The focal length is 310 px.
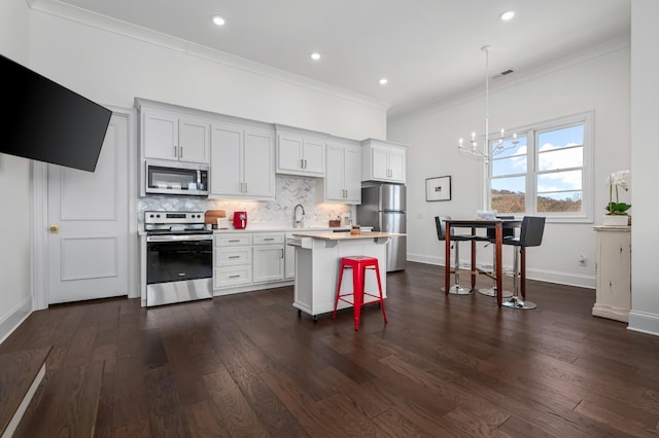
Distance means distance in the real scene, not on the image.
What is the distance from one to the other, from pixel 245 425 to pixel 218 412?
0.20 m

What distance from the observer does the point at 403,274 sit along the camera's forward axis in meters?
5.78

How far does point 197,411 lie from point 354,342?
4.40 feet

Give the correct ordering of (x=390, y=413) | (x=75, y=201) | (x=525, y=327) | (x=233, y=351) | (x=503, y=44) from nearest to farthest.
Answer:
(x=390, y=413)
(x=233, y=351)
(x=525, y=327)
(x=75, y=201)
(x=503, y=44)

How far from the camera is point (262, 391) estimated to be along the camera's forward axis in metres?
1.91

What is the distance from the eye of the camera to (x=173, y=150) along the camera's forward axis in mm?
4086

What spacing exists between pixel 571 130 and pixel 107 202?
6.84 meters

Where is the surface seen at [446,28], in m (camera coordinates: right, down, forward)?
(1.53, -2.50, 4.07)

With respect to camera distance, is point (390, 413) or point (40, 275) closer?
point (390, 413)

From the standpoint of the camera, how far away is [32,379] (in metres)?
1.73

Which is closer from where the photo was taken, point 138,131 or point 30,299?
point 30,299

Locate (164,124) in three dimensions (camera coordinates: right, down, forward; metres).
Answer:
(-2.14, -1.22, 4.02)

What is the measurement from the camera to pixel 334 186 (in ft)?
18.5

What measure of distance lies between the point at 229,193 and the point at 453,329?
338 cm

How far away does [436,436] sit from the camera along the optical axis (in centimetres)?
152

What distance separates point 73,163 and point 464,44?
16.2ft

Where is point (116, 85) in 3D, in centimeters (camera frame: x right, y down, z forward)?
(-275, -173, 402)

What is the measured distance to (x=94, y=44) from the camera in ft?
12.8

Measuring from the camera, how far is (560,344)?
8.58ft

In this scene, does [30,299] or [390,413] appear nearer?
[390,413]

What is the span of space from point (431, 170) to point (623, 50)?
3459 millimetres

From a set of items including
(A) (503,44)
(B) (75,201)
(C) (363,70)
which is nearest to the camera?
(B) (75,201)

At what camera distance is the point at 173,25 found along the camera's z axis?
4.04 meters
